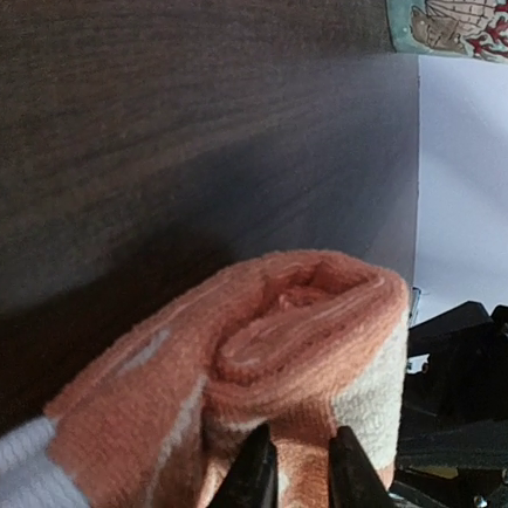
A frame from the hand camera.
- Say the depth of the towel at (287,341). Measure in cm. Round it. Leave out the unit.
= 8
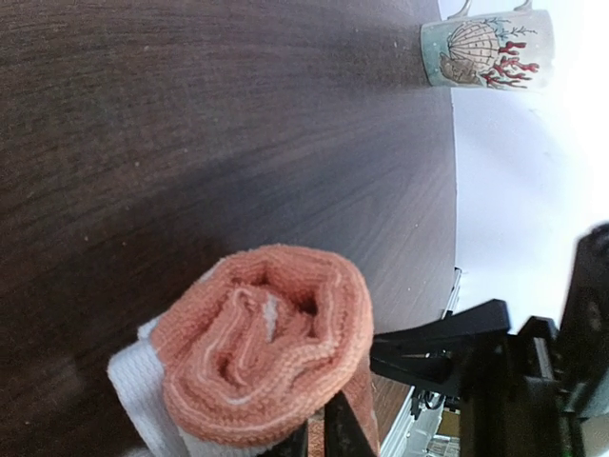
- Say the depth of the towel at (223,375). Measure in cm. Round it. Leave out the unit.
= 7
